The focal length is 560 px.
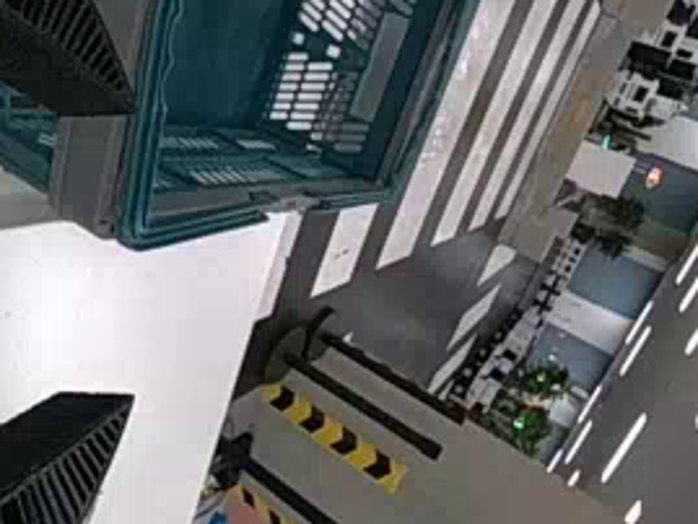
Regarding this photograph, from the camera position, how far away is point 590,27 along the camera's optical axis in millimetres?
5468

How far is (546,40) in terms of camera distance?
13.971 feet

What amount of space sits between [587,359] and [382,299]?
1153.0 cm

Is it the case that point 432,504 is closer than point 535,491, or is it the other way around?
point 432,504

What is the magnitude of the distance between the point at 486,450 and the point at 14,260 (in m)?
2.952

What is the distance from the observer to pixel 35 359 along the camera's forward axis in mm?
443

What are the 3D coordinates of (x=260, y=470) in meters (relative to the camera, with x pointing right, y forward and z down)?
(-0.299, 1.898, 0.706)

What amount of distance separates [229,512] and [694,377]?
5.993 metres

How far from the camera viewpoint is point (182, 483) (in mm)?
774

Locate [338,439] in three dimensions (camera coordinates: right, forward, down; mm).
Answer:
(-51, 2659, 838)

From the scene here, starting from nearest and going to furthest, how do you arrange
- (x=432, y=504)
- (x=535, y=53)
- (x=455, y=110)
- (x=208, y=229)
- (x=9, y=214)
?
(x=208, y=229) → (x=9, y=214) → (x=432, y=504) → (x=455, y=110) → (x=535, y=53)

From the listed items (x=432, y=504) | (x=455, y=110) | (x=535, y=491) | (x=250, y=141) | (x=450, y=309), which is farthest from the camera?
(x=450, y=309)

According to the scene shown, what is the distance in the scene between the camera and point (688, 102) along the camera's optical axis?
8.909 metres

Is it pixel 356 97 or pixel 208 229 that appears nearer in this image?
pixel 208 229

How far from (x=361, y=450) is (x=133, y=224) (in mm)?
2555

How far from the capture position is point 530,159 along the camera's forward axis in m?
5.987

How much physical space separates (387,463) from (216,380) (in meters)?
2.041

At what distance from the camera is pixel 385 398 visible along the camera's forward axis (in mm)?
3141

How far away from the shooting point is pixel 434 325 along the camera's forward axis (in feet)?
19.056

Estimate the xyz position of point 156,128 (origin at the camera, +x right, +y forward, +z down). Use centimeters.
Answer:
(-7.8, 22.5, -5.4)

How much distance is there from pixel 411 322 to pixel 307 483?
7.495 ft

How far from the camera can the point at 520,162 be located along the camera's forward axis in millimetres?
5642

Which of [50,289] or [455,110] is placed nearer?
[50,289]
